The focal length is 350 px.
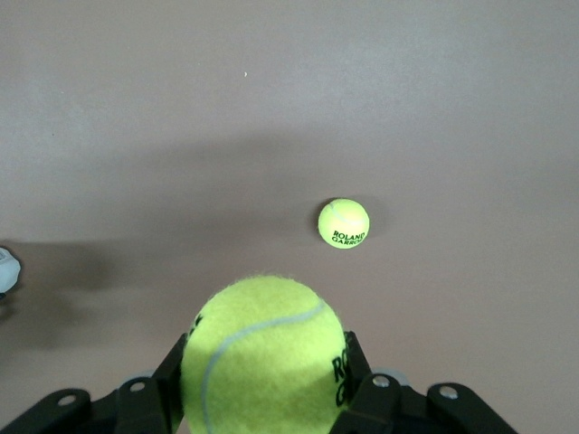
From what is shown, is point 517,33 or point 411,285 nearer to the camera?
point 517,33

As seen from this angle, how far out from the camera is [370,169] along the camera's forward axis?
0.485 metres

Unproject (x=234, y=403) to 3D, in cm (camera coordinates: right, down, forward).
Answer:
(-1.9, 6.1, 11.4)

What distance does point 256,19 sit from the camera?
17.15 inches

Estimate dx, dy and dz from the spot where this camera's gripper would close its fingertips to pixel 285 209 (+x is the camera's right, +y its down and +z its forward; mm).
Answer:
(2, -73, 340)

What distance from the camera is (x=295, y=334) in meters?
0.122

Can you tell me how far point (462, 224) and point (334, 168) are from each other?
0.205 m

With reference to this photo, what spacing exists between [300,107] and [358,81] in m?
0.081

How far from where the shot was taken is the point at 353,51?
17.46 inches

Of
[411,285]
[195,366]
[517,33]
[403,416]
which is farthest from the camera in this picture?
[411,285]

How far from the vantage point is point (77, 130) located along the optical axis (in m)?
0.480

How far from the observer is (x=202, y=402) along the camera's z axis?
117 mm

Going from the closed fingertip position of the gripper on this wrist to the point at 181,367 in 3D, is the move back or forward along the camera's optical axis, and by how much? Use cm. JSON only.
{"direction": "back", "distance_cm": 3.2}

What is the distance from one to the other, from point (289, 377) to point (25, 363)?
2.267 ft

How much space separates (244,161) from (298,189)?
0.084 m

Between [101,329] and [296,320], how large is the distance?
565 mm

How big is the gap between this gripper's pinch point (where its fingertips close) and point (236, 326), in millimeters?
47

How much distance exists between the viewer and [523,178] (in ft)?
1.589

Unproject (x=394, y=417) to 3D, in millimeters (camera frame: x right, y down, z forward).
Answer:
(28, 54, 94)

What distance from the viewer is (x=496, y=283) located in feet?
1.742

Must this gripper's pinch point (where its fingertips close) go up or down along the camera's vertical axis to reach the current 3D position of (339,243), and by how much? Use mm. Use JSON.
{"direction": "up", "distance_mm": 27}

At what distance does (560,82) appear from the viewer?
448 millimetres

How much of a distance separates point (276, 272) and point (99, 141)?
31.3 centimetres

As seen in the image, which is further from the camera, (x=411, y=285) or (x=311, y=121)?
(x=411, y=285)

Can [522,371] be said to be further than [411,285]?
Yes

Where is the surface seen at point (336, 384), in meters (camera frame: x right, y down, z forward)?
(0.016, 0.057, 0.120)

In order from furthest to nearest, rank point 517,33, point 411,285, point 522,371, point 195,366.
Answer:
point 522,371 > point 411,285 > point 517,33 > point 195,366
